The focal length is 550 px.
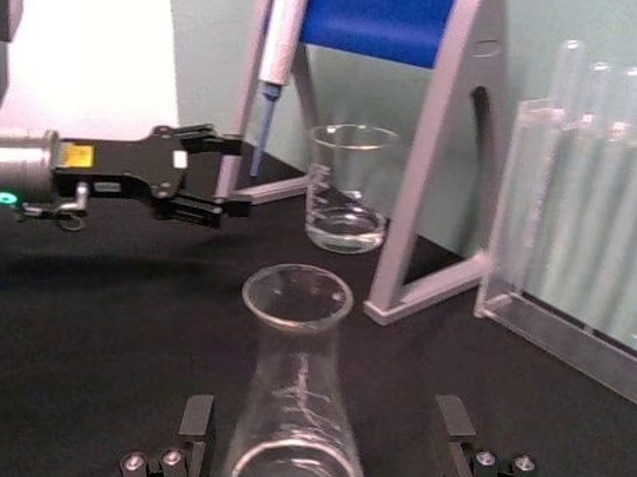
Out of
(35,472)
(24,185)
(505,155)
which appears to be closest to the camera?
(35,472)

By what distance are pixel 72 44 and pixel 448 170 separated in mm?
744

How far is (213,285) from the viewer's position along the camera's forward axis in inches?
19.79

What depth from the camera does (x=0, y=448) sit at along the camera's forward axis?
1.061ft

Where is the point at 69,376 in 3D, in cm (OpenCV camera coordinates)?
(-17.8, 9.9, 38.2)

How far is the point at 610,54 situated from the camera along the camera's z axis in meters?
0.42

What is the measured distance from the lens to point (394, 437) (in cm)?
35.2

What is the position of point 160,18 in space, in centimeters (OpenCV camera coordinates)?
(-30.0, -41.8, 102.1)

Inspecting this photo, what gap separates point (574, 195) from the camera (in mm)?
459

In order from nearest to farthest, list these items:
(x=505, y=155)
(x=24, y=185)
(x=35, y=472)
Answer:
(x=35, y=472) → (x=24, y=185) → (x=505, y=155)

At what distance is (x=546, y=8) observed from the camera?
452mm

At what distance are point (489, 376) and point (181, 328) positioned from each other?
24.4 centimetres

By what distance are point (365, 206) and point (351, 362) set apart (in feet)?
0.65

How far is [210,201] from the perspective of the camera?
0.41m

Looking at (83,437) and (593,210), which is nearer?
(83,437)

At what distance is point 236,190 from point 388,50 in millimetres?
296

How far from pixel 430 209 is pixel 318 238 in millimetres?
131

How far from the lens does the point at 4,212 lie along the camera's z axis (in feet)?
2.02

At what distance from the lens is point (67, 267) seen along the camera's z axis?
20.31 inches

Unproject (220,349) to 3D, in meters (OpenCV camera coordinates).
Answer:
(-0.076, 0.086, 0.420)

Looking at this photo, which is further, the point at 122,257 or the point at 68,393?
the point at 122,257

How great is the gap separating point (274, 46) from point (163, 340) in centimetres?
30.9

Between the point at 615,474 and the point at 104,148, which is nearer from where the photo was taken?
the point at 615,474
